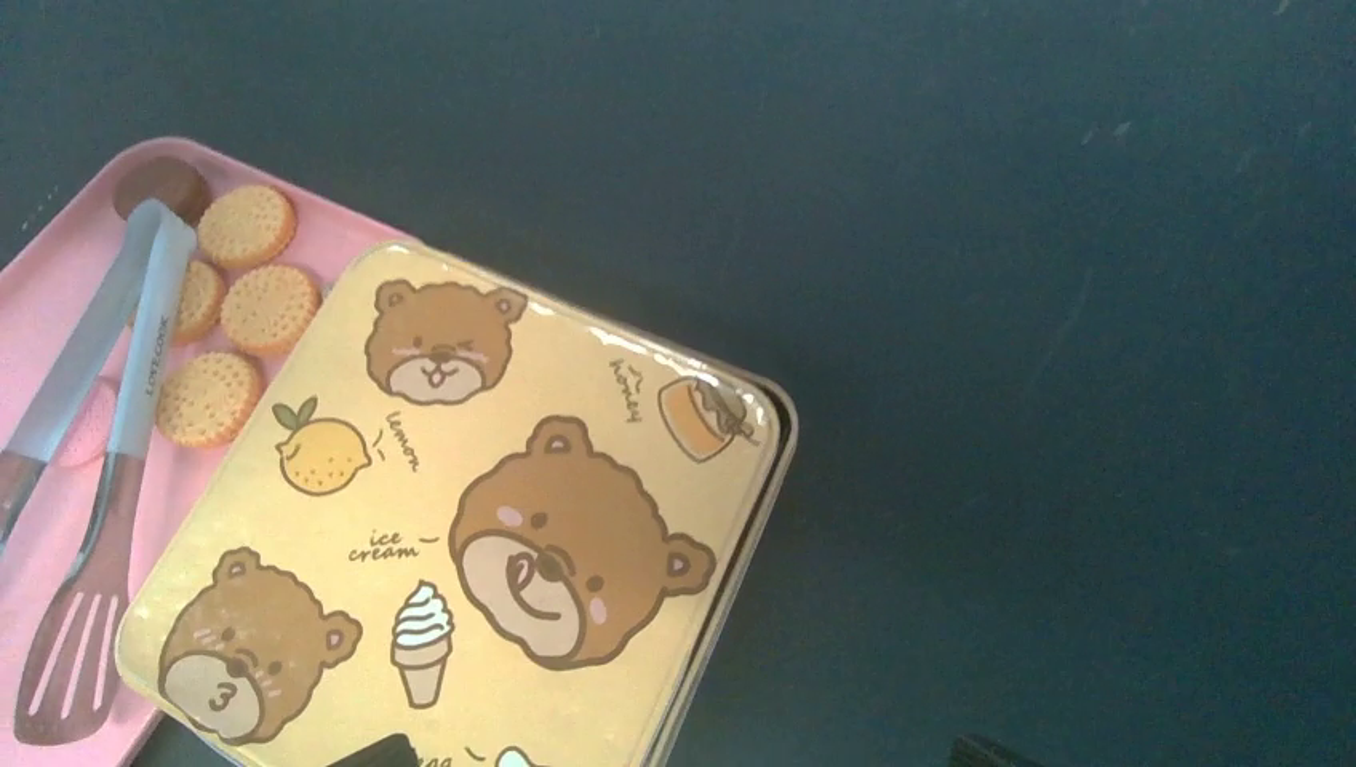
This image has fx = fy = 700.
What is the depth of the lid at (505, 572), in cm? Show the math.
Real size: about 18.7 cm
Edge pixels: (224, 459), (706, 654)
Size in pixels = sqrt((706 - 224)^2 + (654 - 459)^2) = 520 px
Distance = focal length * real size / size in pixels = 700 * 18.7 / 520 = 25.2 cm
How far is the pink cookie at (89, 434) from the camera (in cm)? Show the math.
Real size: about 4.0 cm
Edge pixels: (72, 467), (115, 389)
Size in pixels = sqrt((115 - 72)^2 + (467 - 389)^2) = 89 px
Distance = focal length * real size / size in pixels = 700 * 4.0 / 89 = 31.5 cm
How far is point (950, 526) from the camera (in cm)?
29.3
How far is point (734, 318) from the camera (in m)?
0.336
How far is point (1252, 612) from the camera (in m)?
0.274
